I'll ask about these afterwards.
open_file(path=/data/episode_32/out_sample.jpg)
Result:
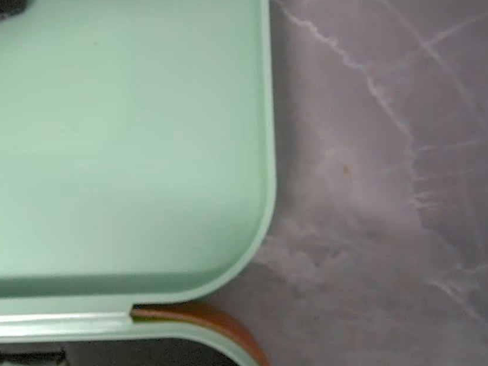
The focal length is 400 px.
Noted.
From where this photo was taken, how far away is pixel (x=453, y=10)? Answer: around 116 mm
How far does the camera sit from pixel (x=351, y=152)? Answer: around 110 mm
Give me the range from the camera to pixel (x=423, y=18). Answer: around 115 mm
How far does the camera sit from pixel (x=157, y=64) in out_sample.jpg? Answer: around 98 mm
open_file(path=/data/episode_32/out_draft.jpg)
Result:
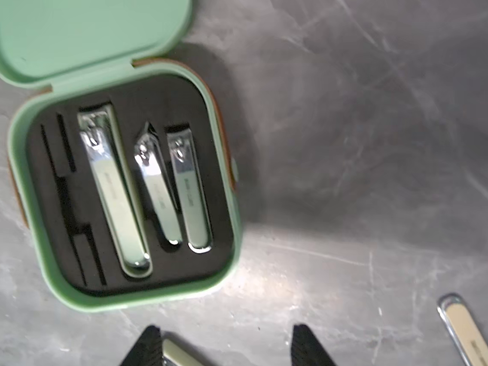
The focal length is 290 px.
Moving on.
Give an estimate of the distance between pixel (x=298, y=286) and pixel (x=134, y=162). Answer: around 108 mm
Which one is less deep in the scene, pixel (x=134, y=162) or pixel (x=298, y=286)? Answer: pixel (x=134, y=162)
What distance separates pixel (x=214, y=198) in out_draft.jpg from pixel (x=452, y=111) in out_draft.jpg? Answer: around 122 mm
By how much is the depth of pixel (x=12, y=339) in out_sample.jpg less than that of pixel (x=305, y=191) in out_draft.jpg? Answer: 77 mm
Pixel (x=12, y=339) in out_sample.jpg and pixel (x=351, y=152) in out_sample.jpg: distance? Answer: around 93 mm
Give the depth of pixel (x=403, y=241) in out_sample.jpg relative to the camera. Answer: around 110 mm
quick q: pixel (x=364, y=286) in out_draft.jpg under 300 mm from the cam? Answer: yes
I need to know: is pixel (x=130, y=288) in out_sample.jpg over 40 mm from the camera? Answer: yes
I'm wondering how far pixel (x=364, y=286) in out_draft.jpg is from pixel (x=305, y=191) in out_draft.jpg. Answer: around 58 mm
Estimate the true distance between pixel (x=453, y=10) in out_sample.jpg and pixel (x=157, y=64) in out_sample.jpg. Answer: around 76 mm
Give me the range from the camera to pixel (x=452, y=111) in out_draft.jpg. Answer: around 152 mm
